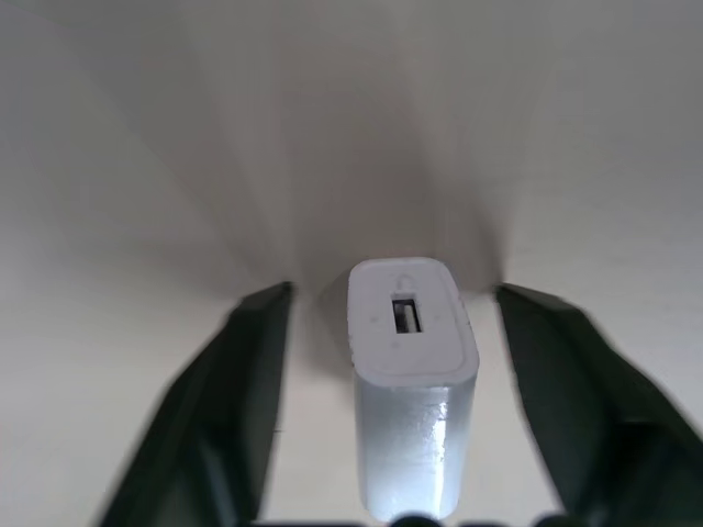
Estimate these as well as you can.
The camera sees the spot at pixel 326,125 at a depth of 8.1cm.
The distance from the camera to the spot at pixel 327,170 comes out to 8.6cm.
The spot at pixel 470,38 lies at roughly 7.3cm from the camera.
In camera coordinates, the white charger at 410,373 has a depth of 8.1cm.
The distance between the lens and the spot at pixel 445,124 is 8.2cm.
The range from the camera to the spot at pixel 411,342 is 8.5cm.
